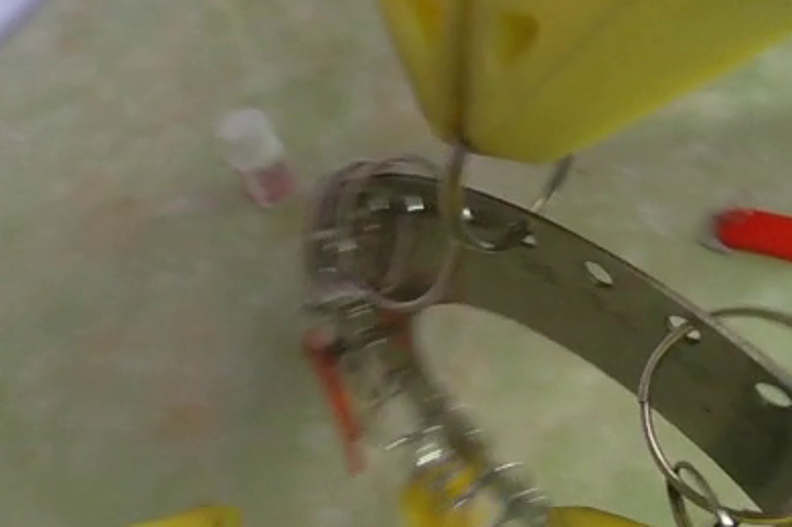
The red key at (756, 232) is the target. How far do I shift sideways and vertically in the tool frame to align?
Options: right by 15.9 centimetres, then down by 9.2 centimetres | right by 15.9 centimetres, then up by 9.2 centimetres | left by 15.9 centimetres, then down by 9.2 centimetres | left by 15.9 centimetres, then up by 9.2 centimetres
right by 15.9 centimetres, then down by 9.2 centimetres
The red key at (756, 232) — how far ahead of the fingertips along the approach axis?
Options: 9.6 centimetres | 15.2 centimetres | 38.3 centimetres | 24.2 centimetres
24.2 centimetres
